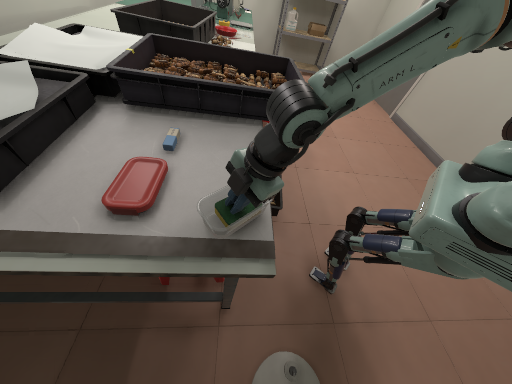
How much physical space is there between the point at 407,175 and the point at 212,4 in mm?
3099

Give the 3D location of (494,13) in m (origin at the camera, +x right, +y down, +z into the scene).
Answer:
(0.214, -0.160, 0.166)

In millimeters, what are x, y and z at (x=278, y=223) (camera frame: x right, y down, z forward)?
(161, 226, 1327)

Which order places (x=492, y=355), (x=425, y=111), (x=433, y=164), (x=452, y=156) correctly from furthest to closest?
(x=425, y=111) → (x=433, y=164) → (x=452, y=156) → (x=492, y=355)

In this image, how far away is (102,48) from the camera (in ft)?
2.501

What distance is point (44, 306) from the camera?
84.6 centimetres

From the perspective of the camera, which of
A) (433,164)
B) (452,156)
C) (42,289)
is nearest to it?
(42,289)

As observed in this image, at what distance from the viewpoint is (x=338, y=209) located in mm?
1500

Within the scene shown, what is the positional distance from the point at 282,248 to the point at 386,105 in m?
3.113

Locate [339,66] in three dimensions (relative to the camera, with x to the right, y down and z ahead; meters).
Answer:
(0.091, -0.136, 0.201)

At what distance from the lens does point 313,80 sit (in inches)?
8.59

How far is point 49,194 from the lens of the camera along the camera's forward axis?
39.7 cm

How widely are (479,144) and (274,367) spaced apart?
2614 millimetres

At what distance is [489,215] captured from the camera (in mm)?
393

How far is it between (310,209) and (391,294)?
709 mm

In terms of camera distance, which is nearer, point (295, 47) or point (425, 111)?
point (425, 111)

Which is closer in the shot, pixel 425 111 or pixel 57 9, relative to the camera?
pixel 57 9

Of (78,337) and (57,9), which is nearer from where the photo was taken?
(78,337)

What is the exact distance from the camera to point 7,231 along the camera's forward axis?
0.339m

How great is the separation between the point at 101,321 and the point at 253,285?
72.1cm

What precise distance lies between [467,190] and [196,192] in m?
0.764

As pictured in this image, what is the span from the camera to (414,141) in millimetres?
2429

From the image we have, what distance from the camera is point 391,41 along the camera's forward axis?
17.9 cm
